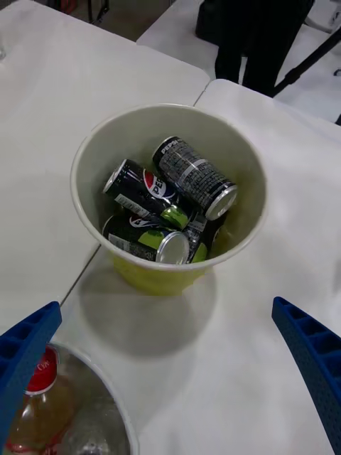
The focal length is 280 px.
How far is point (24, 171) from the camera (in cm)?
54.4
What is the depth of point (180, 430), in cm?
38.4
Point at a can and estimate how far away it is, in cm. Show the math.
Position in the image: (211, 192)
Endpoints: (161, 144), (228, 208)
Size in the image = √((228 - 161)² + (208 - 144)²) = 93 px
Physical size ≈ 11.3 cm
Depth = focal length × physical size / size in the image = 280 × 11.3 / 93 = 34.0 cm
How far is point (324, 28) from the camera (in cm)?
233.8
